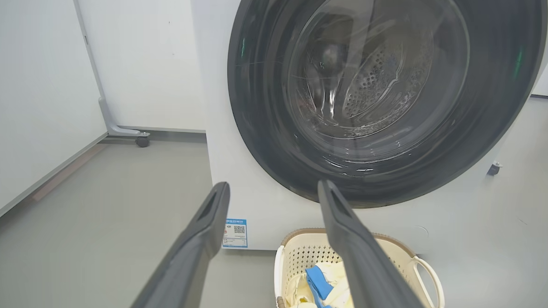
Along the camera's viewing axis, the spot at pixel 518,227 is 72 cm out.
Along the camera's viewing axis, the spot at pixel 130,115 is 101 cm out.
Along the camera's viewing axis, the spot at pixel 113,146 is 104 cm out.
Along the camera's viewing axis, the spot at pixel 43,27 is 66 cm out.
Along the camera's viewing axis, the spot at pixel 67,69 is 77 cm out.
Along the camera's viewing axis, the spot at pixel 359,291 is 7 cm out.
